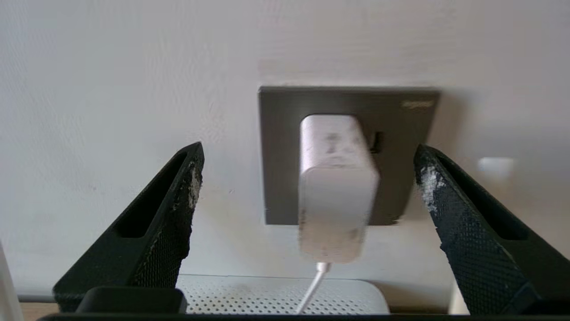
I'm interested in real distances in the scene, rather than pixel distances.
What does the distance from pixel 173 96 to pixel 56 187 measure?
116 mm

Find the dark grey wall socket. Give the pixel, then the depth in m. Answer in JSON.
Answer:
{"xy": [285, 133], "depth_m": 0.161}

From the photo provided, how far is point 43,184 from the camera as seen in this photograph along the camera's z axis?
19.8 cm

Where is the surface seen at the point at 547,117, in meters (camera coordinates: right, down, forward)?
(0.150, -0.027, 0.165)

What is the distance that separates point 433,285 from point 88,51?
0.988 ft

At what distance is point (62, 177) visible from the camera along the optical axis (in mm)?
194

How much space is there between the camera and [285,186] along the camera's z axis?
0.180 m

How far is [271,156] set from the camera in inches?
6.69

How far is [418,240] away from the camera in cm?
22.5

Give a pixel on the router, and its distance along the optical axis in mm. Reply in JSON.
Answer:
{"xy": [249, 296], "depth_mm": 222}

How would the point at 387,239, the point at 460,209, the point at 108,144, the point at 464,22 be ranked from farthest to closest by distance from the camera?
the point at 387,239, the point at 108,144, the point at 464,22, the point at 460,209

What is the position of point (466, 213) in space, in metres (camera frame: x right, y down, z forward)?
(0.053, 0.014, 0.084)

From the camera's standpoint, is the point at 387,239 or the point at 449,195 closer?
the point at 449,195

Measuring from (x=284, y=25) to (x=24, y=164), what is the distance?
19.0 cm

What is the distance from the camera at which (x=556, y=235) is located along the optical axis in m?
0.212

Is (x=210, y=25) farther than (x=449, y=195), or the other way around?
(x=210, y=25)

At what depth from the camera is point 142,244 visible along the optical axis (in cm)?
6.8

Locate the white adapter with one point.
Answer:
(336, 187)

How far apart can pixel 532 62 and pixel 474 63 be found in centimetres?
2.8

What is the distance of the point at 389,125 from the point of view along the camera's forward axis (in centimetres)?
15.2
